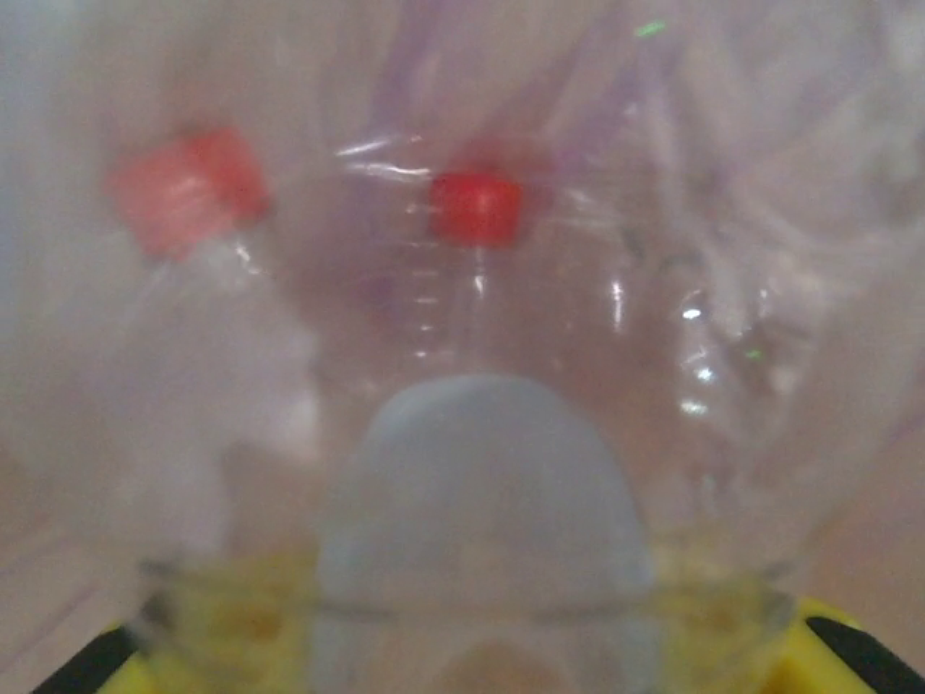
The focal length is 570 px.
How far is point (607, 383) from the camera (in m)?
0.32
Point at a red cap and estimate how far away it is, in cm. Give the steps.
Pixel: (477, 206)
Endpoints: (434, 206), (519, 211)
Apparent size = √((519 − 434)² + (211 − 206)²) = 85 px
Real size ≈ 5.0 cm
Depth = focal length × real size ÷ apparent size = 570 × 5.0 ÷ 85 = 33.5 cm
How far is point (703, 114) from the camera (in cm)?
33.3
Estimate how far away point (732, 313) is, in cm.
32.7
